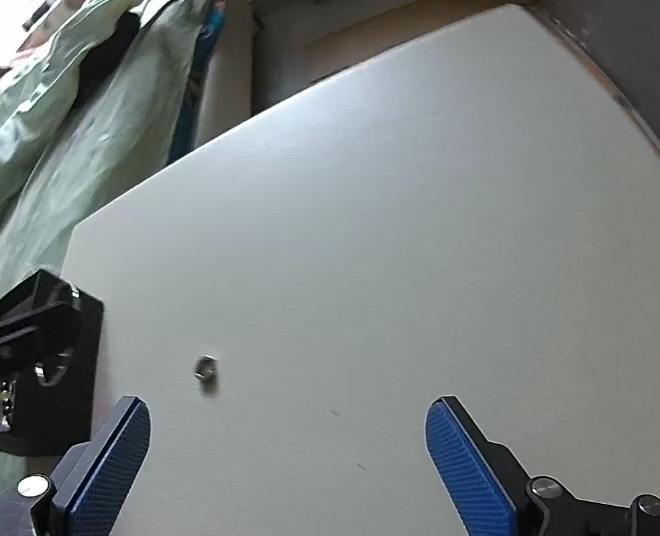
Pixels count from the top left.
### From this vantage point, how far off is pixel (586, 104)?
16.5 cm, roughly.

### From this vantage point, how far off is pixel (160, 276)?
25.4 cm, roughly.

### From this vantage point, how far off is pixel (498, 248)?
16.0 cm, roughly.

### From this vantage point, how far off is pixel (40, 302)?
21.8 cm, roughly.

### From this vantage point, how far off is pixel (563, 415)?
11.8 cm, roughly.

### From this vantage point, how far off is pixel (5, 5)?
144.8 cm, roughly.

